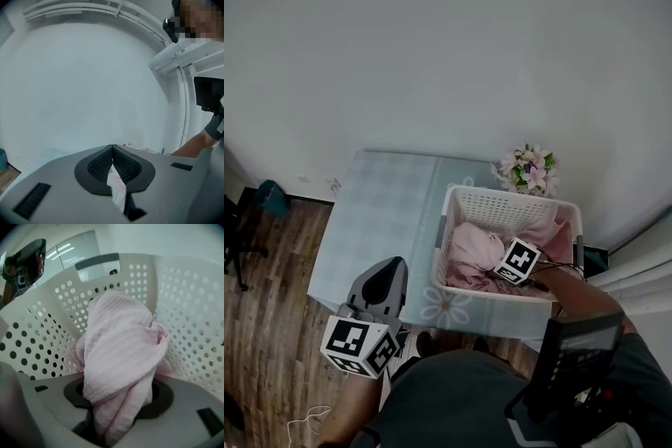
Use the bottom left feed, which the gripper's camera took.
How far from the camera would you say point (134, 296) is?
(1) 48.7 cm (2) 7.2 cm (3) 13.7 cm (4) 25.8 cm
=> 3
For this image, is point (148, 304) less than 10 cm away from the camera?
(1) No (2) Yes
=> 1
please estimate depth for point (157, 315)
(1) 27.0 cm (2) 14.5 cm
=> 2
